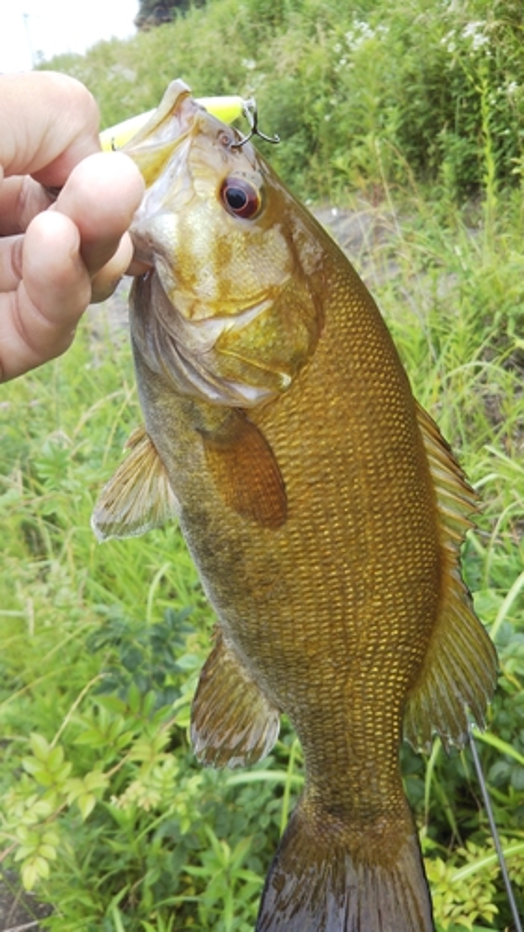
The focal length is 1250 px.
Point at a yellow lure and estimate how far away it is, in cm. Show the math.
Pixel: (140, 120)
Edge pixels: (101, 137), (243, 101)
Apparent size = sqrt((243 - 101)^2 + (137 - 101)^2) = 146 px
Real size ≈ 4.2 cm
Distance = focal length * real size / apparent size = 1250 * 4.2 / 146 = 36.0 cm
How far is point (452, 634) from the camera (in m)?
0.384
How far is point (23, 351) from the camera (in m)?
0.348
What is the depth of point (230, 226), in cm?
33.7
